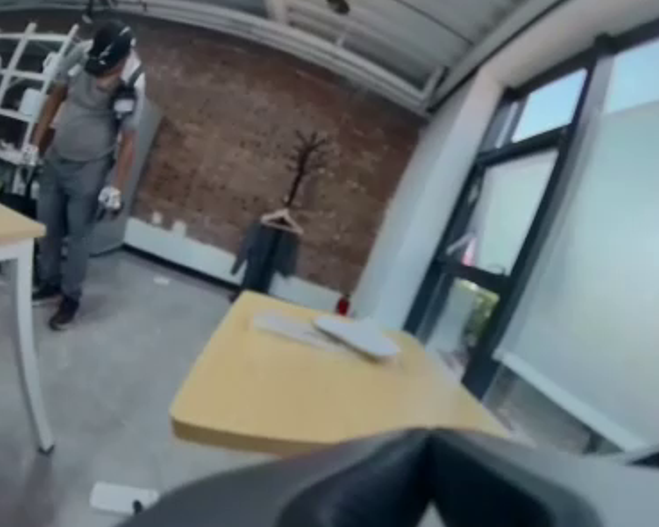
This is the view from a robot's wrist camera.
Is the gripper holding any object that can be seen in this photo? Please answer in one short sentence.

No object can be seen held in the gripper.

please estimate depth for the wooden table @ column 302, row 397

about 17.0 inches

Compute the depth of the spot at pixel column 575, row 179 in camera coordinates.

about 32.7 inches

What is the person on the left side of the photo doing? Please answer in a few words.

Standing and looking down.

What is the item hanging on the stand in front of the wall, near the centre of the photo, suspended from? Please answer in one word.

Hanger.

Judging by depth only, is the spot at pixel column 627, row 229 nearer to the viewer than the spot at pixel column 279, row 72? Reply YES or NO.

YES

